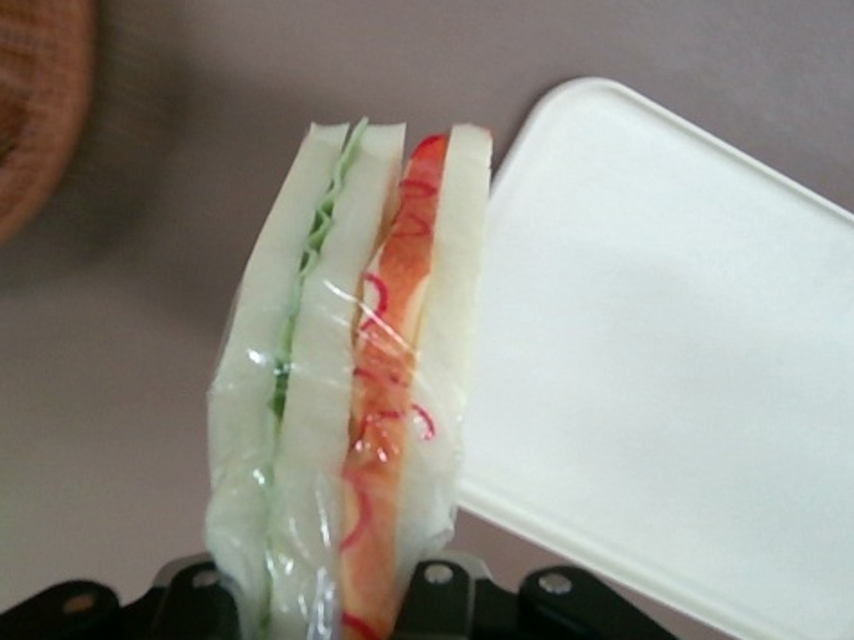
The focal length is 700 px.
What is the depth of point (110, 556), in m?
0.499
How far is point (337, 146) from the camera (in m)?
0.182
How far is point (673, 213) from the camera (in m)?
0.377
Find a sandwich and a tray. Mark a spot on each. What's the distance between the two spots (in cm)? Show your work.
Sandwich: at (351, 410), depth ≈ 13.4 cm
Tray: at (727, 373), depth ≈ 40.5 cm
Gap across the image ≈ 19.8 cm
Depth gap = 40.5 - 13.4 = 27.1 cm
Total distance = sqrt(gap across the image^2 + depth gap^2) = sqrt(19.8^2 + 27.1^2) = 33.6 cm
